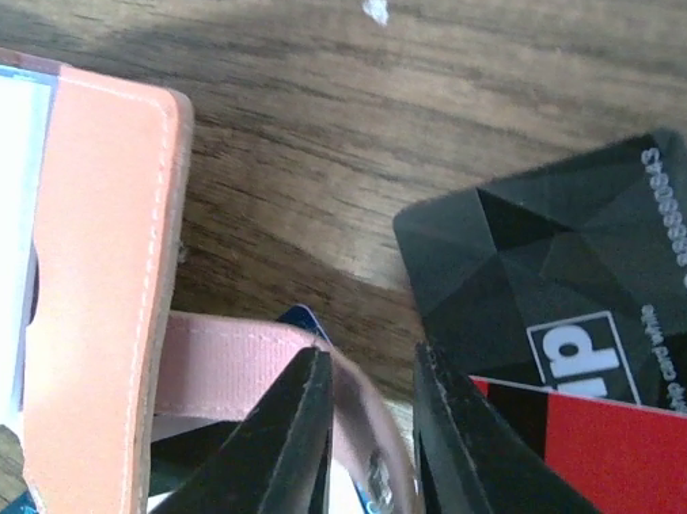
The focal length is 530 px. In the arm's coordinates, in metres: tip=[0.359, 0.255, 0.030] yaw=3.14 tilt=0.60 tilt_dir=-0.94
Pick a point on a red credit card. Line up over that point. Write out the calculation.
Red credit card: pixel (634, 459)
Going straight down, the gripper lands at: (397, 358)
Error right in the image ≈ 0.043 m
Error up in the image ≈ -0.013 m
Image right, in the arm's axes = (cos(yaw), sin(yaw)) = (cos(3.14), sin(3.14)) = (-1.000, 0.002)
Image up, in the arm's axes = (-sin(yaw), cos(yaw)) = (-0.002, -1.000)
Move = error right × image right + error up × image up = 0.043 × (-1.000, 0.002) + (-0.013) × (-0.002, -1.000) = (-0.043, 0.013) m
New position = tip + move = (0.359, 0.255) + (-0.043, 0.013) = (0.316, 0.268) m
Length of the move = √((-0.043)² + 0.013²) = 0.045 m
Lined up before moving (within 0.02 m)? 0.045 ≥ 0.02, so no
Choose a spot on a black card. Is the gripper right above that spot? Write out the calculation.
Black card: pixel (572, 275)
Going straight down, the gripper lands at: (397, 358)
Error right in the image ≈ 0.034 m
Error up in the image ≈ 0.018 m
Image right, in the arm's axes = (cos(yaw), sin(yaw)) = (cos(3.14), sin(3.14)) = (-1.000, 0.002)
Image up, in the arm's axes = (-sin(yaw), cos(yaw)) = (-0.002, -1.000)
Move = error right × image right + error up × image up = 0.034 × (-1.000, 0.002) + 0.018 × (-0.002, -1.000) = (-0.034, -0.018) m
New position = tip + move = (0.359, 0.255) + (-0.034, -0.018) = (0.325, 0.237) m
Length of the move = √((-0.034)² + (-0.018)²) = 0.038 m
Lined up (within 0.02 m)? 0.038 ≥ 0.02, so no
